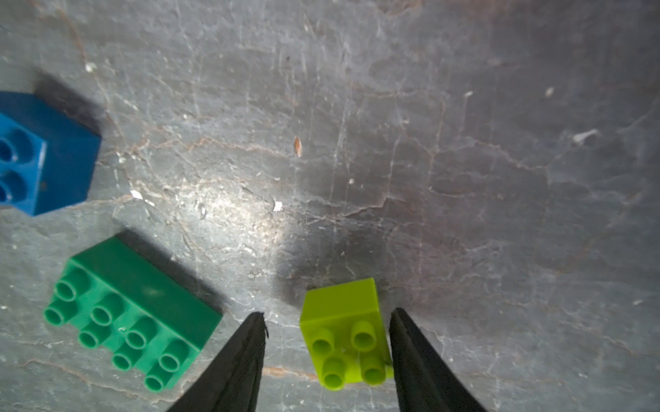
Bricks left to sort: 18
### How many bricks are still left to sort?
There are 18 bricks left to sort.

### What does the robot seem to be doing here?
It seems to be picking up or putting down a toy building brick.

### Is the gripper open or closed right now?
Open, around a brick

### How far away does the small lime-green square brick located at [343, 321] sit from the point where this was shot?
Approximately 8.5 cm

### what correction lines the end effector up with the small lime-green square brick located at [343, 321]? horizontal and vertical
Right 0.6 cm / up 1.3 cm

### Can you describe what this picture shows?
Two dark gripper fingers are on either side of a lime green toy brick on a worn grey surface, with a darker green brick and a blue brick to the left.

